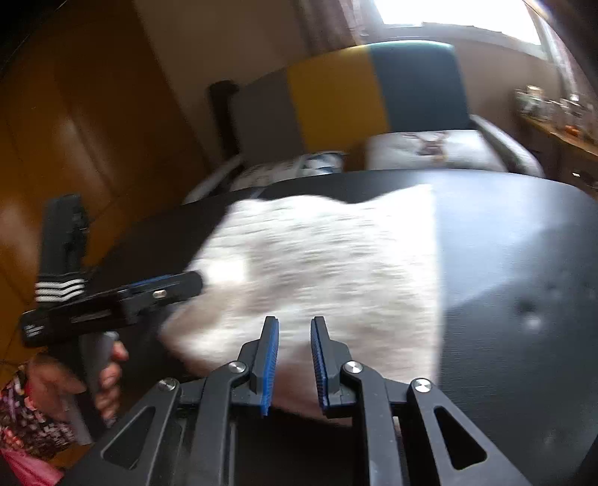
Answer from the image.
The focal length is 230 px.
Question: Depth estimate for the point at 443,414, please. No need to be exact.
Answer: The camera is 5 centimetres from the point at 443,414.

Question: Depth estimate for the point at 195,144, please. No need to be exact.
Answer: The camera is 145 centimetres from the point at 195,144.

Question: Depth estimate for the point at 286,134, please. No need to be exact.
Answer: The camera is 97 centimetres from the point at 286,134.

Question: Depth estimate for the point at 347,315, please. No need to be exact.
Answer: The camera is 16 centimetres from the point at 347,315.

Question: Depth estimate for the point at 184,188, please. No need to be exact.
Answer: The camera is 141 centimetres from the point at 184,188.

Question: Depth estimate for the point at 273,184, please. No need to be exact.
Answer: The camera is 52 centimetres from the point at 273,184.

